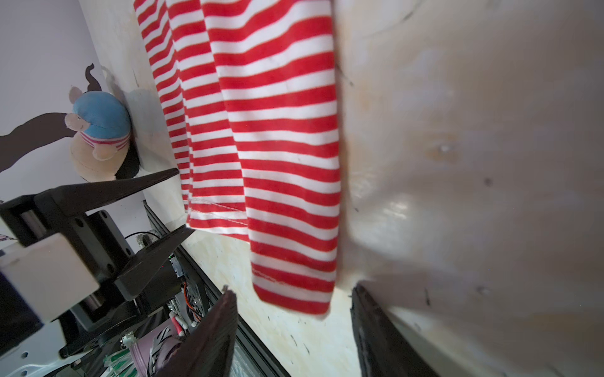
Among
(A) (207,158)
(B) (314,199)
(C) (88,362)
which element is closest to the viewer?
(B) (314,199)

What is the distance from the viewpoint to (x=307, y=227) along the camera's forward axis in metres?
0.09

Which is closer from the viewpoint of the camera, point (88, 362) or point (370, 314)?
point (370, 314)

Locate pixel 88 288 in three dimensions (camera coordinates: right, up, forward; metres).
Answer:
(-0.102, -0.049, 0.104)

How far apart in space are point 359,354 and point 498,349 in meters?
0.04

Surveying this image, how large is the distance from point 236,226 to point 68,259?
0.08 metres

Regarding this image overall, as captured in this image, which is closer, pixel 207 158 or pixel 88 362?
pixel 207 158

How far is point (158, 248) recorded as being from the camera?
183 millimetres

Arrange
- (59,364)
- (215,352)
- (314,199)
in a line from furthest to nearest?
(59,364) → (314,199) → (215,352)

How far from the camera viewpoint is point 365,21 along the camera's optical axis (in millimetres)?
63

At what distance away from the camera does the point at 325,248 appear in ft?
0.29

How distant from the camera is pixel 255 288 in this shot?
0.356 feet

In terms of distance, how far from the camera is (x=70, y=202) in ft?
0.51

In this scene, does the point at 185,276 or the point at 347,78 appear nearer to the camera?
the point at 347,78

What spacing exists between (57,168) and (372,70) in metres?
0.72

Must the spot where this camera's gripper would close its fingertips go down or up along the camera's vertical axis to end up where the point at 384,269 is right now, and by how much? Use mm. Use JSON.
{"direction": "up", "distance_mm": 19}

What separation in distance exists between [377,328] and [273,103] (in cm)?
8.5

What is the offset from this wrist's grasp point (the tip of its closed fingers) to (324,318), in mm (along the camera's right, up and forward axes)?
(16, -22, 26)

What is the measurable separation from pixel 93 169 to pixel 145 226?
0.987 feet

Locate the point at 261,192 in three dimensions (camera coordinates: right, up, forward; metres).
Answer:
(-0.016, -0.004, 0.101)

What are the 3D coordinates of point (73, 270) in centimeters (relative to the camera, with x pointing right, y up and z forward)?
(-10.6, -3.9, 10.1)

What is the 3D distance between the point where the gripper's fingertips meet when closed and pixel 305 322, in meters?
0.06

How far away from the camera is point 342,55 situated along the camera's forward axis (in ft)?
0.23

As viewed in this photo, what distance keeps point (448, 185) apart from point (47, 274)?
6.41 inches

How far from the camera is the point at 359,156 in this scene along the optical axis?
77 millimetres

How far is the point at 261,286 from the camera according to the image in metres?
0.11

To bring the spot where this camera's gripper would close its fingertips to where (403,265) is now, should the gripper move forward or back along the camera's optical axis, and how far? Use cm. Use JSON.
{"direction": "back", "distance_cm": 1.9}
